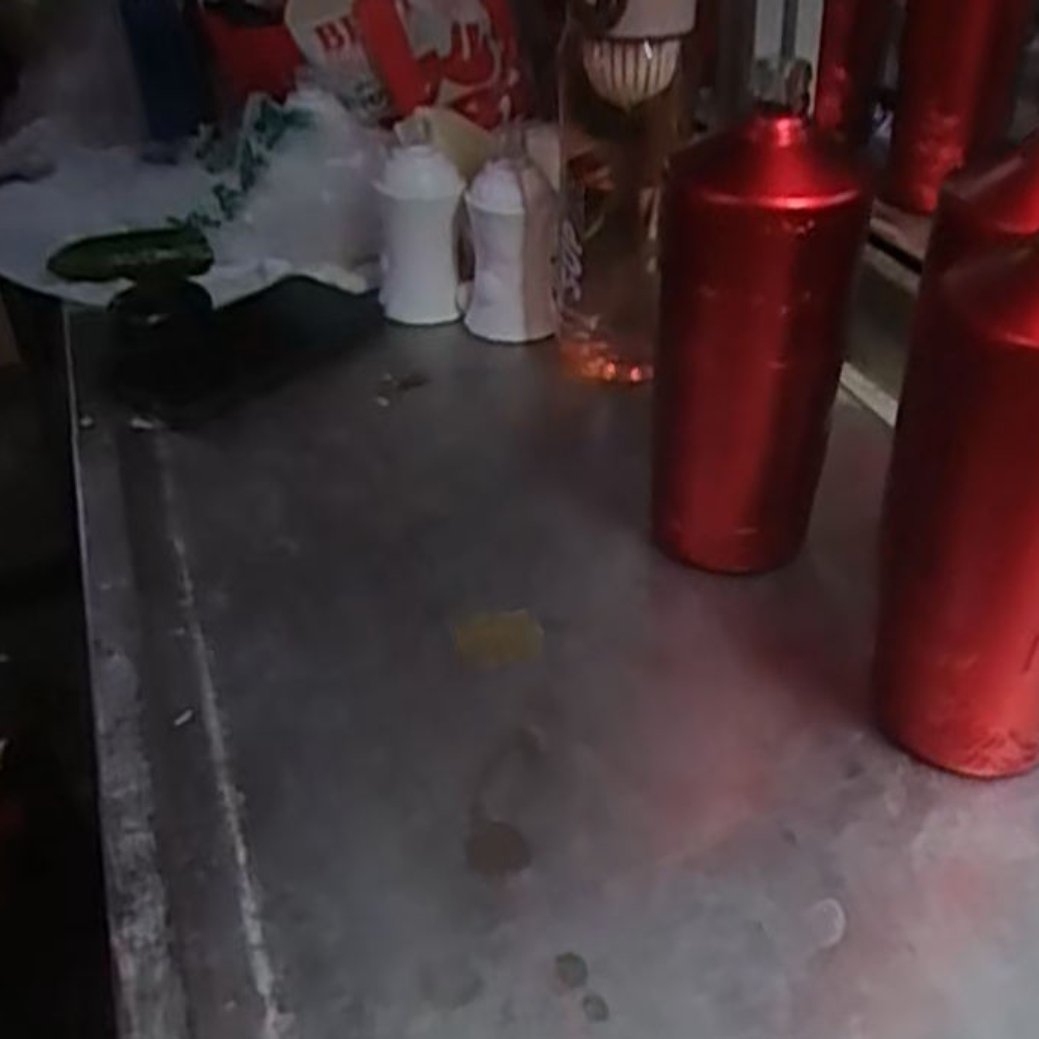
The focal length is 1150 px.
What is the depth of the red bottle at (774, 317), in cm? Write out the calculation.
Endpoints: (794, 58), (699, 569)
True size ≈ 23.4 cm
Size in pixels = sqrt((794 - 699)^2 + (569 - 58)^2) = 520 px
Distance = focal length * true size / size in pixels = 1150 * 23.4 / 520 = 51.8 cm
